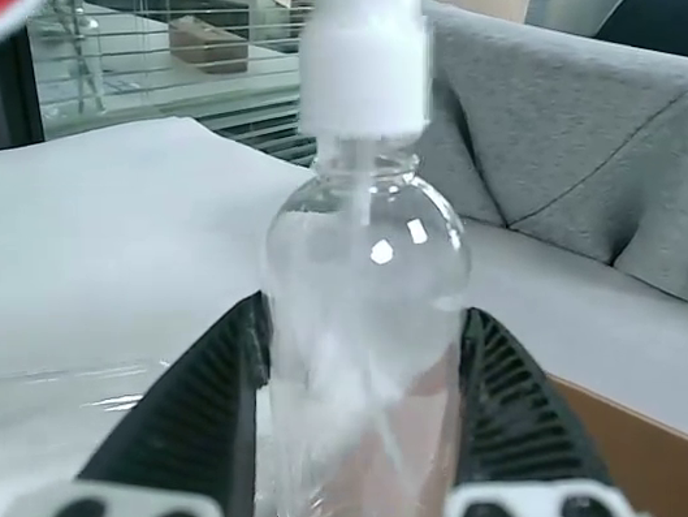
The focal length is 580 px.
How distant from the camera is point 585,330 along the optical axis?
425 millimetres

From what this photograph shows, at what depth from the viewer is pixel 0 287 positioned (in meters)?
0.413

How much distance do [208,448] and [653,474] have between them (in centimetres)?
24.1

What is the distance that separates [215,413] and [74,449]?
0.236 metres

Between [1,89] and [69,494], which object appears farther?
[1,89]

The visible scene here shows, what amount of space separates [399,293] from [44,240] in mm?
435

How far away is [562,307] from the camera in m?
0.450

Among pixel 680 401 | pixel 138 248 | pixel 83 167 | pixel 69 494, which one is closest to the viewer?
pixel 69 494

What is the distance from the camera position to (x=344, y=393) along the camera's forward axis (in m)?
0.127

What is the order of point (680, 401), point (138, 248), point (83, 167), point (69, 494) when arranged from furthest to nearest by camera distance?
point (83, 167) → point (138, 248) → point (680, 401) → point (69, 494)

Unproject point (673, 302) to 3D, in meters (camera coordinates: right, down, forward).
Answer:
(0.266, 0.036, 0.465)

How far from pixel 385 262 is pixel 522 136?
1.124ft

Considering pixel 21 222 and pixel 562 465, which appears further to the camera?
pixel 21 222

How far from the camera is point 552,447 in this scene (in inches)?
3.47

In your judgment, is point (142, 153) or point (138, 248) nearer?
point (138, 248)

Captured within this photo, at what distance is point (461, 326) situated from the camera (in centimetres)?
12.7

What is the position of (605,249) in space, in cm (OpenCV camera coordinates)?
(21.3, -0.7, 46.9)

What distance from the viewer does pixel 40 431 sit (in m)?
0.305

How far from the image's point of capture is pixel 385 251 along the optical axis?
0.115 meters

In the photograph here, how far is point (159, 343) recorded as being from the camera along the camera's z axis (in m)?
0.374

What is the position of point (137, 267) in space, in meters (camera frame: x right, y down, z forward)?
(-0.155, 0.007, 0.449)

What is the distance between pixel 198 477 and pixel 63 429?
0.847ft

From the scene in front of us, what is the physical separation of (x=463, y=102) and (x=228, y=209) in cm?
24.2
